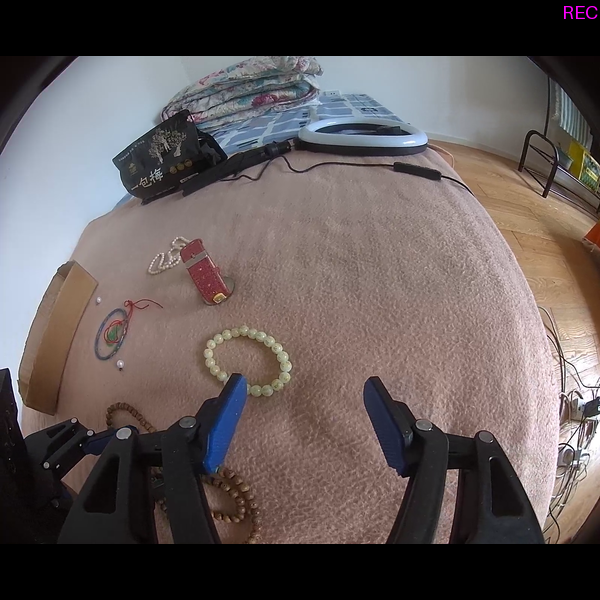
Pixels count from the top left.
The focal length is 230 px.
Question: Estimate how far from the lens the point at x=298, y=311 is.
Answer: 6.9 inches

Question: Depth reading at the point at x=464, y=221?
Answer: 7.5 inches

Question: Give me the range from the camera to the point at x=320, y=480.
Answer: 4.5 inches

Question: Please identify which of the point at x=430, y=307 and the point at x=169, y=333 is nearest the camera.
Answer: The point at x=430, y=307

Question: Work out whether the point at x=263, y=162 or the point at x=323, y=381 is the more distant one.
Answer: The point at x=263, y=162

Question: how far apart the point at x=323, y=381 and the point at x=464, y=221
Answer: 8.8 inches

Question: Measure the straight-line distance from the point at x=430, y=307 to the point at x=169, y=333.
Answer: 8.9 inches

